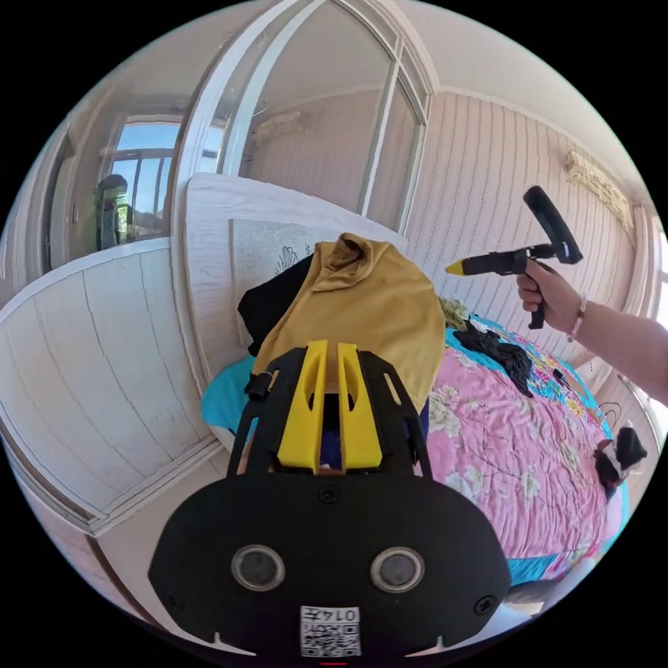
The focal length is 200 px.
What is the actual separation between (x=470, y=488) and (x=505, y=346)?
128.0 centimetres

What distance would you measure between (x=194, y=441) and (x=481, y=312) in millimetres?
2846

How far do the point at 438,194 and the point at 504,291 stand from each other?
4.310 feet

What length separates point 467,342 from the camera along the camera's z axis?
3.743ft

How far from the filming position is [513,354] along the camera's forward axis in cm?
105.3

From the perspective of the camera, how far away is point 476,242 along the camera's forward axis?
1.661 m

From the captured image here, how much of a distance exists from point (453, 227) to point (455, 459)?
7.407 ft

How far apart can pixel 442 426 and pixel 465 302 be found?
1983 mm

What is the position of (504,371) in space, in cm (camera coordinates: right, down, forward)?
(101.7, 19.2, 92.5)

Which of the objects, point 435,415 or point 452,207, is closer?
point 435,415

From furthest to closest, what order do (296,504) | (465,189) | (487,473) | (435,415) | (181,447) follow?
(465,189) > (181,447) > (435,415) > (487,473) > (296,504)

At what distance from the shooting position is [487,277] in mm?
1741

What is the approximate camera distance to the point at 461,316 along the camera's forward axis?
1432mm

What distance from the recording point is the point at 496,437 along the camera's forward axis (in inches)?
20.31

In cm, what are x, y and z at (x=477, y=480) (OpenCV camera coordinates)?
(39.5, 39.3, 37.7)

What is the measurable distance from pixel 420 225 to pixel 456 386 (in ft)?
6.476

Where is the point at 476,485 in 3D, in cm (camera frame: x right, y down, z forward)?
(38.6, 39.9, 36.4)

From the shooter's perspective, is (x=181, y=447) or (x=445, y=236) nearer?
(x=181, y=447)

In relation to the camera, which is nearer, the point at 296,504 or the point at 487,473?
the point at 296,504

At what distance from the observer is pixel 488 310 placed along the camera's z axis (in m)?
1.863

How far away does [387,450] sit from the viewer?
2.47 inches

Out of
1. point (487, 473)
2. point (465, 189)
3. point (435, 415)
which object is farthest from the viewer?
point (465, 189)

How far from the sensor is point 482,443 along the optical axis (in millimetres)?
498
